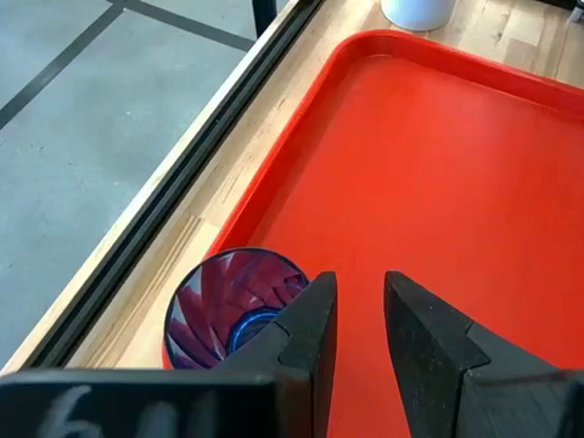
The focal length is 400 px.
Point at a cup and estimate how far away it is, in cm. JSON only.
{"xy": [235, 305], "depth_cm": 25.7}
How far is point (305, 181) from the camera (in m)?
0.402
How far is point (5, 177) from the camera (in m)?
1.386
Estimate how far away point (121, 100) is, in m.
1.554
